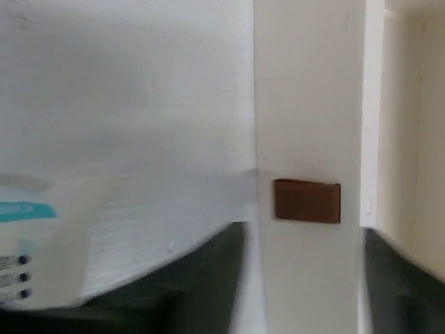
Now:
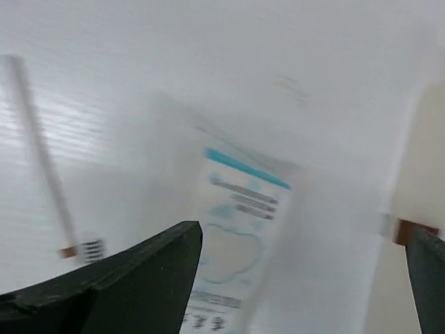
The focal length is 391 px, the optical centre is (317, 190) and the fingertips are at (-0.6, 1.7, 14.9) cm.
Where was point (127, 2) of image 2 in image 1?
out of view
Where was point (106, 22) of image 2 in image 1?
out of view
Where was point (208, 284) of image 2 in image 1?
out of view
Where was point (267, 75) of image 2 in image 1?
out of view
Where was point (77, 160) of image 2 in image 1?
out of view
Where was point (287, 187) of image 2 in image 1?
[52, 215]
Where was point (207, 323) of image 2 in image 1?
out of view
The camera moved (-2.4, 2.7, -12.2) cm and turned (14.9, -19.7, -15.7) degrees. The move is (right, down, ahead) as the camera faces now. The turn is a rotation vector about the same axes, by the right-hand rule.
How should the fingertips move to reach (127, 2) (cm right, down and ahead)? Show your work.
In image 1: out of view, so can't triangulate
Estimated depth ~ 23.8 cm
Right of the camera ~ -11.7 cm
Down from the camera ~ -11.6 cm
From the fingertips = (right, down, depth) - fingertips = (-11.7, -11.6, 23.8) - (-0.6, 1.7, 14.9) = (-11.1, -13.3, 8.9) cm
Between the fingers? no
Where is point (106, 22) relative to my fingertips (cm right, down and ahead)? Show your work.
In image 1: out of view, so can't triangulate
Estimated depth ~ 23.4 cm
Right of the camera ~ -12.8 cm
Down from the camera ~ -10.2 cm
From the fingertips = (right, down, depth) - fingertips = (-12.8, -10.2, 23.4) - (-0.6, 1.7, 14.9) = (-12.2, -11.9, 8.5) cm
Between the fingers? no
